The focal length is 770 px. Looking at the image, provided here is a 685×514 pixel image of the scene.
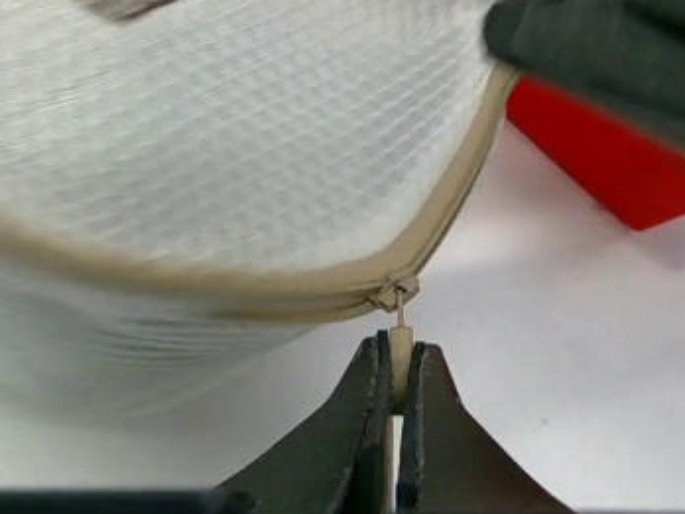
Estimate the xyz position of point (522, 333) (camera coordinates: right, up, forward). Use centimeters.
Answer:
(9.5, -4.0, 39.6)

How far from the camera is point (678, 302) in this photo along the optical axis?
0.468 metres

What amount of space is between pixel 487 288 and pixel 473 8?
242 mm

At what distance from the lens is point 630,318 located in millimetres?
441

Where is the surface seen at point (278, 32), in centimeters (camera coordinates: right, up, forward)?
(-1.2, 4.3, 14.9)

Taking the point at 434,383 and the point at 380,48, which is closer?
the point at 434,383

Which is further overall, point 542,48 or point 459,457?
point 542,48

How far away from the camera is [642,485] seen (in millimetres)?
400

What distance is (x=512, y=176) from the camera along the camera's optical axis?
43.3cm

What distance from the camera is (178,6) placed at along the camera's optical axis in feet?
0.472

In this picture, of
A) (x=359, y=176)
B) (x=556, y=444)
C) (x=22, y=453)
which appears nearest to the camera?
(x=359, y=176)

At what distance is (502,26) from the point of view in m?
0.186

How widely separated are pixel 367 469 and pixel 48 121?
3.16 inches

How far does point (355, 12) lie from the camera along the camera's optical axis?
0.156 meters

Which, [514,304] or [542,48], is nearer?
[542,48]

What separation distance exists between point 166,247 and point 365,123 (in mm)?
46

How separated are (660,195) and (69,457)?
0.331 m

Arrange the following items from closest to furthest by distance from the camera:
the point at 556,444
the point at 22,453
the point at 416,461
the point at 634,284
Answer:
1. the point at 416,461
2. the point at 22,453
3. the point at 556,444
4. the point at 634,284

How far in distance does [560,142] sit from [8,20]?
1.164ft

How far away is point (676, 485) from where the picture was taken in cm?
41.2

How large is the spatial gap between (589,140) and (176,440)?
273 millimetres

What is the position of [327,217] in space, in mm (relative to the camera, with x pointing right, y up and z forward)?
(-2, 7, 142)

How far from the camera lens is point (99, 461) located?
0.283 meters
